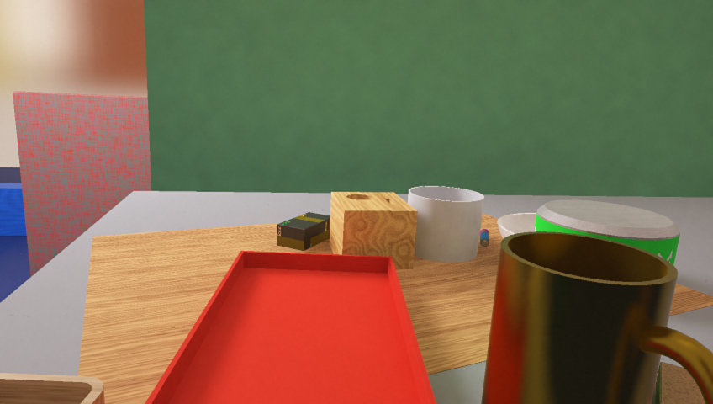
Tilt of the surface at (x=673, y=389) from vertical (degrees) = 90°
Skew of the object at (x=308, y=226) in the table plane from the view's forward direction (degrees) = 25°
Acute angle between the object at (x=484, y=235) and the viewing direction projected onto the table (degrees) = 13°
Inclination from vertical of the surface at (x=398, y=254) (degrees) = 0°
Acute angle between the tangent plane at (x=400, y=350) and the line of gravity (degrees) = 90°
